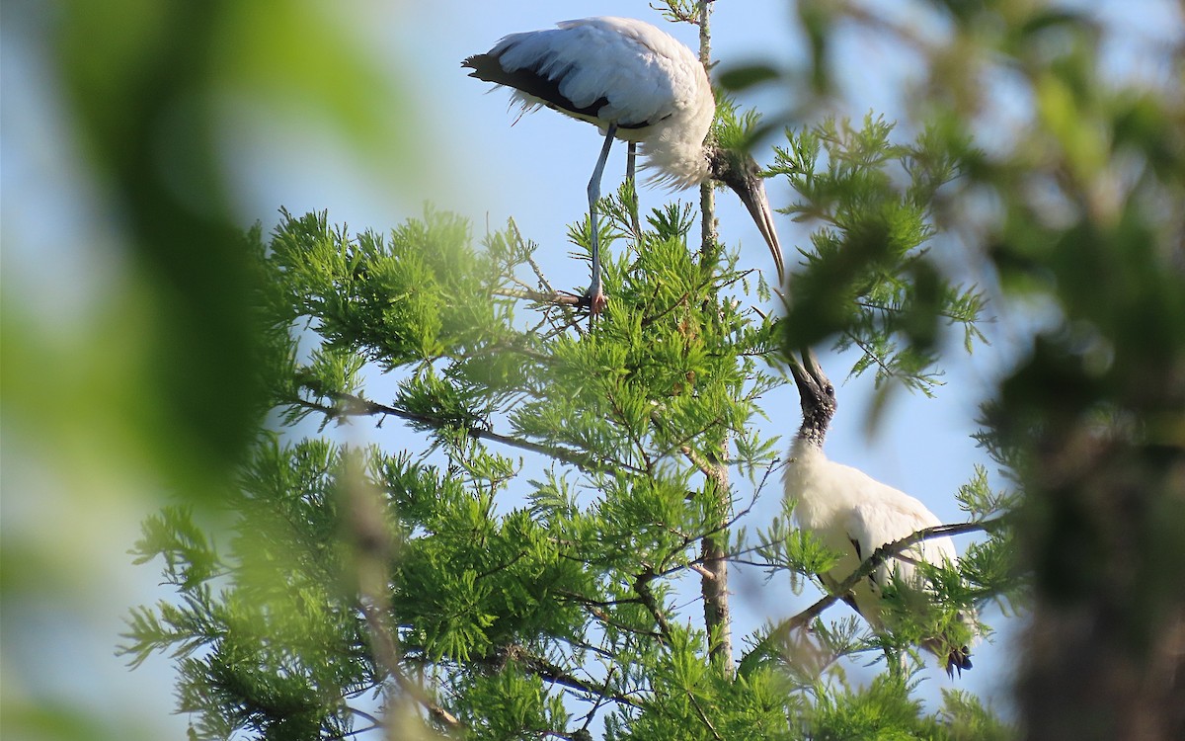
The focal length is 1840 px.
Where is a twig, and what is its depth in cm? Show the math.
Location: (857, 576)
Opposite edges: (741, 662), (1001, 515)
Size in pixels = √((1001 - 741)² + (662 - 515)²) = 299 px
True size ≈ 50.5 cm
Distance from the camera = focal length × true size / size in pixels = 1840 × 50.5 / 299 = 310.8 cm
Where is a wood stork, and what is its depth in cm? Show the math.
Location: (860, 515)
Opposite edges: (792, 356), (953, 671)
Size in pixels = √((953 - 792)² + (671 - 356)²) = 354 px
True size ≈ 69.5 cm
Distance from the camera = focal length × true size / size in pixels = 1840 × 69.5 / 354 = 361.2 cm
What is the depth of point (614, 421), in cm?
306.6
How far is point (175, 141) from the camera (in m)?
1.438
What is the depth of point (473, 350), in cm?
317.5
